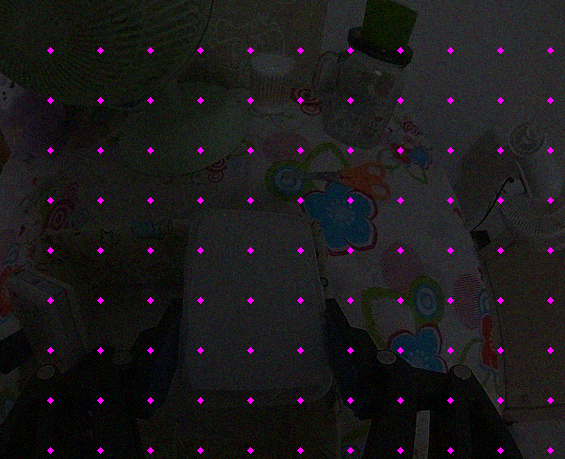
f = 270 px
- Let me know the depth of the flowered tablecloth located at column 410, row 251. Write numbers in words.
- Twenty-seven centimetres.
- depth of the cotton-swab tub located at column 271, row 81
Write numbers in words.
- Thirty centimetres.
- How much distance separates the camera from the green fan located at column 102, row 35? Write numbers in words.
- Ten centimetres.
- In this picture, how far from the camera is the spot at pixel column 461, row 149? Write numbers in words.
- Fifty-seven centimetres.
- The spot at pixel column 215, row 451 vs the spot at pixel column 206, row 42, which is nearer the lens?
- The spot at pixel column 215, row 451.
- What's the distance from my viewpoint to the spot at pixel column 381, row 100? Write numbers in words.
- Twenty-six centimetres.
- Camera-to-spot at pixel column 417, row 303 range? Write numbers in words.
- Twenty-five centimetres.
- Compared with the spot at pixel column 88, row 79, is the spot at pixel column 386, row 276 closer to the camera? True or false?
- False.
